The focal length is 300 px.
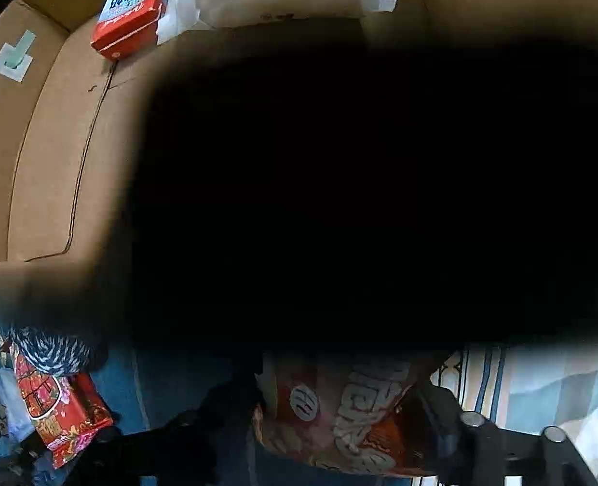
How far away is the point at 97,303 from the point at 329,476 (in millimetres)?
154

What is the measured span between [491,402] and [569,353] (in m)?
0.050

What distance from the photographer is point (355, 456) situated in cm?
8.1

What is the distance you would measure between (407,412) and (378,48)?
0.155m

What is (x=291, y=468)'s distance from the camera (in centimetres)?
11.4

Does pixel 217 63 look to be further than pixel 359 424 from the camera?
Yes

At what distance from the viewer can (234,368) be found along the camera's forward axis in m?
0.123

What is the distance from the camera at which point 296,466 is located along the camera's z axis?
0.114 m

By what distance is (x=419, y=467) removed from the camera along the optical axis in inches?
2.79

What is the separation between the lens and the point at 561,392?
91mm

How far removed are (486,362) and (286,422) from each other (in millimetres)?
88

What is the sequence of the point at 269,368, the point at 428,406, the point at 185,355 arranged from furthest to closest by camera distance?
the point at 185,355, the point at 269,368, the point at 428,406

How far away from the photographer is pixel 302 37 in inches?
4.89

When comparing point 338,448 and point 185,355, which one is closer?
point 338,448

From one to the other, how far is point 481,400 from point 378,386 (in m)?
0.065

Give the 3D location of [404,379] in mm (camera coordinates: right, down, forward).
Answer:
(32, 41, 79)

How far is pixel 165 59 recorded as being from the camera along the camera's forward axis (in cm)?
14.2

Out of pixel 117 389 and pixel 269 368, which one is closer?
pixel 269 368

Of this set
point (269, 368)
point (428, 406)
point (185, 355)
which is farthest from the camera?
point (185, 355)

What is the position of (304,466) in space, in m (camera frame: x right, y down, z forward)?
(0.000, 0.106, 0.113)

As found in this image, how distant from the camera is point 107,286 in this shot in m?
0.137

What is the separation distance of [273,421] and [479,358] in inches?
3.53

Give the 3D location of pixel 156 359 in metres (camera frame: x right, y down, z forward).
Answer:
(-0.074, 0.056, 0.130)
